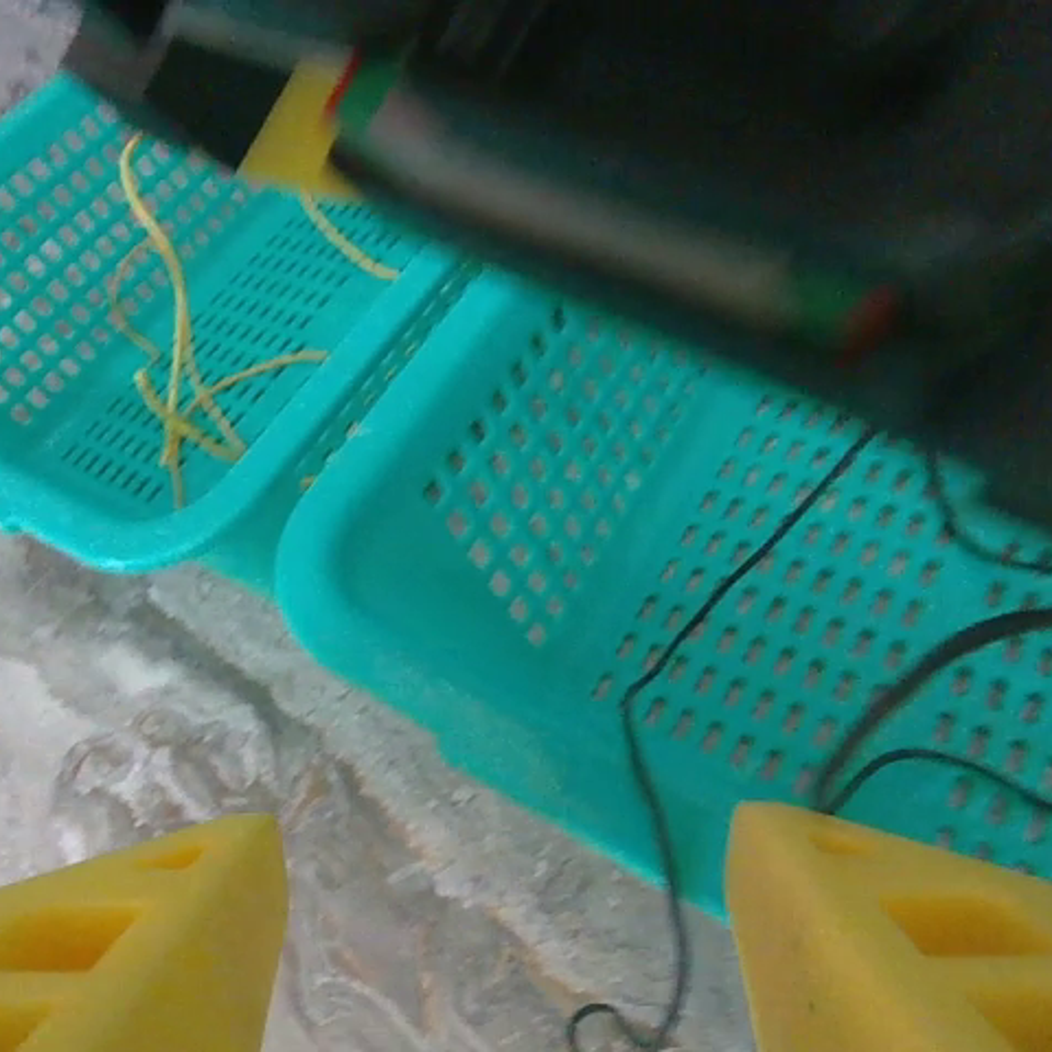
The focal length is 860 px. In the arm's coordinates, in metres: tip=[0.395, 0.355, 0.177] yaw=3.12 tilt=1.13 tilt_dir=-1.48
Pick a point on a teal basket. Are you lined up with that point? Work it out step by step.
Teal basket: at (553, 483)
Where the gripper would land if lowered vertically: (658, 1043)
Offset right in the picture: about -0.007 m
Offset up in the picture: about 0.135 m
Picture right, in the arm's axes = (cos(yaw), sin(yaw)) = (cos(3.12), sin(3.12)) = (-1.000, 0.022)
Picture up, in the arm's axes = (-sin(yaw), cos(yaw)) = (-0.022, -1.000)
Move = offset right * picture right + offset up * picture up = -0.007 * (-1.000, 0.022) + 0.135 * (-0.022, -1.000) = (0.004, -0.135) m
Goal = tip + move = (0.395, 0.355) + (0.004, -0.135) = (0.399, 0.220) m
Distance to move = sqrt(0.004^2 + (-0.135)^2) = 0.135 m
Lined up (within 0.02 m)? 0.135 >= 0.02, so no
